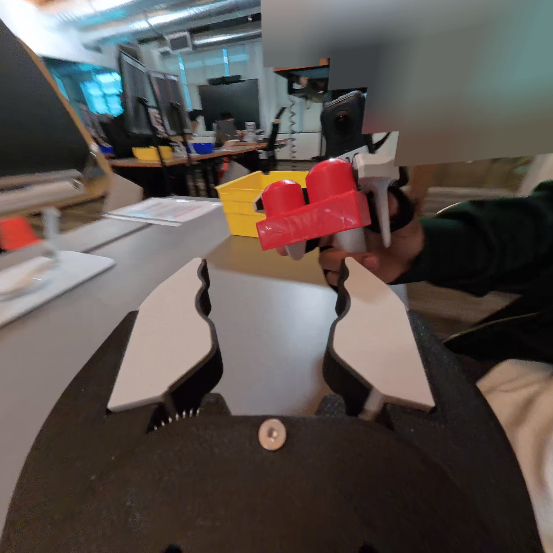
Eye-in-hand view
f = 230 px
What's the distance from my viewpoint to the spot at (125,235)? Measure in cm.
54.7 centimetres
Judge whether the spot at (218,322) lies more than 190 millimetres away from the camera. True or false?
true
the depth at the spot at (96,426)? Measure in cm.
5.5 centimetres
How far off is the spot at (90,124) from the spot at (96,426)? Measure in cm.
438.5 centimetres
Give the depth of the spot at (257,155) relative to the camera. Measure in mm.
3812 millimetres
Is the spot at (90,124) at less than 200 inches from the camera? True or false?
true
